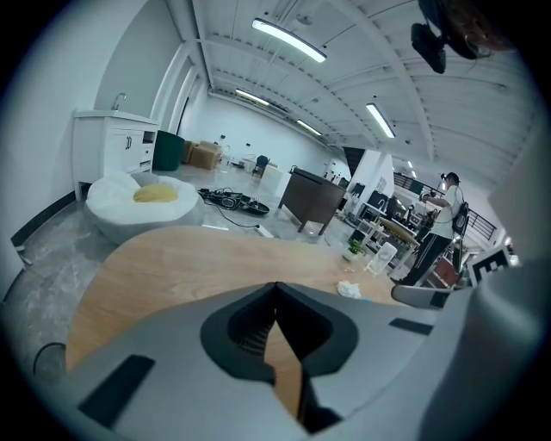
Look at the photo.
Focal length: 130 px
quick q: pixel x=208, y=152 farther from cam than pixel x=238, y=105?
no
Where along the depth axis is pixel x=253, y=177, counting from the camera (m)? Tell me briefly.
Looks like 4.24m.
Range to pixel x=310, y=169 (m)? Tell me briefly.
Roughly 5.20m.
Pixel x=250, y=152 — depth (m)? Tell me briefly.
Around 4.56m.
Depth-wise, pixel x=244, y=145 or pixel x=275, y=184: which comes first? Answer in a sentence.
Pretty sure it's pixel x=275, y=184.
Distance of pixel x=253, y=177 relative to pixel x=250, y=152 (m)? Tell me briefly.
Approximately 1.19m.
